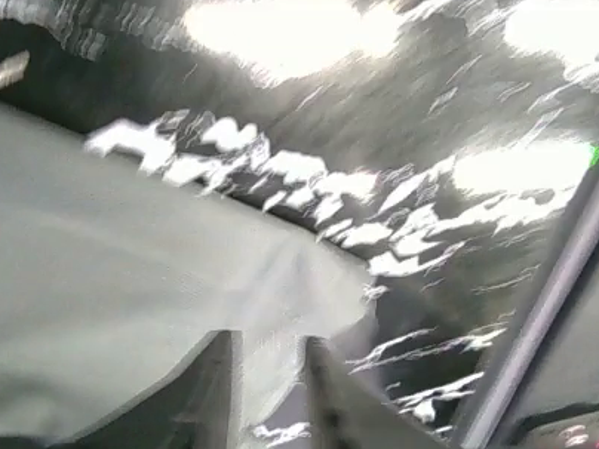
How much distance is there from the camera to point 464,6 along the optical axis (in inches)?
6.94

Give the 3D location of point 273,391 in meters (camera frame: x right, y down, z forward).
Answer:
(-0.012, 0.077, 0.259)

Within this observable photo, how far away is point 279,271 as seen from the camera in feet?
0.706

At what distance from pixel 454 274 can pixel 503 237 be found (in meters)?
0.025

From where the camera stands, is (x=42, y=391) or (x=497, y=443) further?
(x=497, y=443)

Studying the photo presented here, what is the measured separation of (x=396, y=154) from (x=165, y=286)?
0.092 meters

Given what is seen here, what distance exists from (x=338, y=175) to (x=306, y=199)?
14 millimetres

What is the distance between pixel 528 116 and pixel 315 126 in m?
0.081

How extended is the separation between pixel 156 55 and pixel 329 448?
11.0 cm

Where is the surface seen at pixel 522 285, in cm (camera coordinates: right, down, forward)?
(10.4, 2.9, 27.3)

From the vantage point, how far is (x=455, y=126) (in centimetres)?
20.2

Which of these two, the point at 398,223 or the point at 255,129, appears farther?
the point at 398,223

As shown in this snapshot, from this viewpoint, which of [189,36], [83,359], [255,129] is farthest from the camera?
[83,359]

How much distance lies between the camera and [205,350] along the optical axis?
0.413ft

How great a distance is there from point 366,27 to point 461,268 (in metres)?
0.121

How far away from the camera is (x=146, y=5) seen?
0.146 m

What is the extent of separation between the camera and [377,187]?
207mm

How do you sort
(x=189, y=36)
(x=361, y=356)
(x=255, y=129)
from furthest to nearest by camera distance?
(x=361, y=356) → (x=255, y=129) → (x=189, y=36)

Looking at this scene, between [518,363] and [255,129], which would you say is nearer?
[255,129]

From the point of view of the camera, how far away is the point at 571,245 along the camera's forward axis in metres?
0.266

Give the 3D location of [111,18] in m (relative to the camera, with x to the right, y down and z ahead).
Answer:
(-0.046, -0.051, 0.145)

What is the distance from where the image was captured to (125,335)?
0.685 feet

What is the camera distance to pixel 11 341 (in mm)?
193
